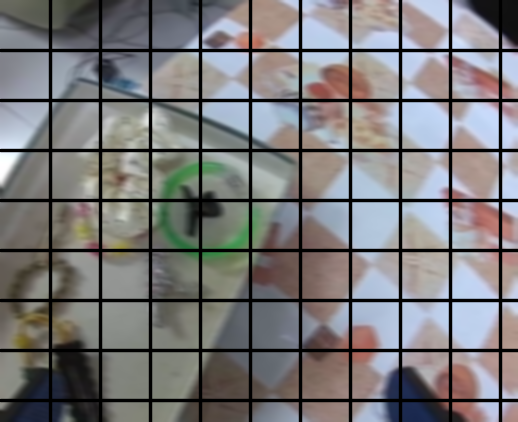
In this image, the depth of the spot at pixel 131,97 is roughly 0.307 meters.
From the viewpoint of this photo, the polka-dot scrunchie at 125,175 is 0.280 meters away.
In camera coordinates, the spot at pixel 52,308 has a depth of 0.269 meters.
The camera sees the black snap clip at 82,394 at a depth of 0.245 meters.
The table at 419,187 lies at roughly 0.336 meters from the camera.
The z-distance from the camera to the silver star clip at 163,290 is 0.277 meters.
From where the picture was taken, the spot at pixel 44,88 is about 1.013 meters away.
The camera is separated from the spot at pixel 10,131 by 0.962 meters.
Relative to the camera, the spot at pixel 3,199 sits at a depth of 0.269 meters.
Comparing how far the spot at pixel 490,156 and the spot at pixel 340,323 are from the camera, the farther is the spot at pixel 490,156.
